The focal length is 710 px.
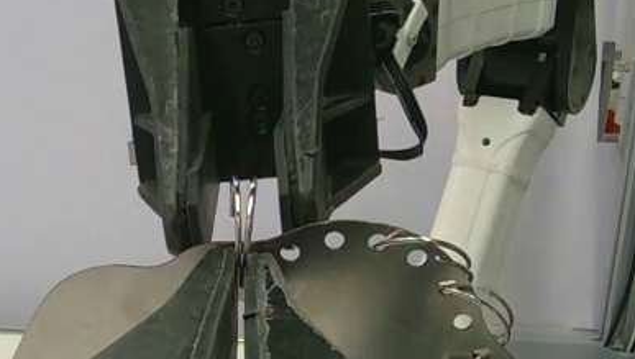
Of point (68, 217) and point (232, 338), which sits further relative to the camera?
point (68, 217)

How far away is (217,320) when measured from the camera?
0.339 feet

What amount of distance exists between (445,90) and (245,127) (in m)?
0.603

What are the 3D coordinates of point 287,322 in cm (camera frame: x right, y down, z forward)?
(-0.4, 2.0, 10.2)

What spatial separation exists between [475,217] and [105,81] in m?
0.470

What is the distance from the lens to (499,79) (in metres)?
0.557

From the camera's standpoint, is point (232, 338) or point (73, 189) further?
point (73, 189)

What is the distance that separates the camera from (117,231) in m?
0.861

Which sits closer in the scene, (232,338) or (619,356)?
(232,338)

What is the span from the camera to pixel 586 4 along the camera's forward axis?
52.3 cm

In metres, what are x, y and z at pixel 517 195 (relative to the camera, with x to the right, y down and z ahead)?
(0.153, 0.013, 0.561)

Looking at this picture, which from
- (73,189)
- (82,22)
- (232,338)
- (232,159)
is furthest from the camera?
(73,189)

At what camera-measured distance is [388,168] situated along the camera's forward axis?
0.832 meters

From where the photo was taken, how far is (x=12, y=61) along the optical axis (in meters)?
0.806

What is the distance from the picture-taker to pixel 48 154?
0.837 m

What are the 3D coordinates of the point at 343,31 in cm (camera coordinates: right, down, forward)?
(0.7, -4.4, 21.5)

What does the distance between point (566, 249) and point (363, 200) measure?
9.70 inches

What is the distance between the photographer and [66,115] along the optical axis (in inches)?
32.36

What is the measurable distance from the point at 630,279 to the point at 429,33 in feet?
1.867

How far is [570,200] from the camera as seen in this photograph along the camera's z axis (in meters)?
0.840

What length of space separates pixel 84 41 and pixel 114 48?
3.5cm

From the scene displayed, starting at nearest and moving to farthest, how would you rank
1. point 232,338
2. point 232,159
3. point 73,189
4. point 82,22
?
point 232,338 → point 232,159 → point 82,22 → point 73,189

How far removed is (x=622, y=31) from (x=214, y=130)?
0.673 m
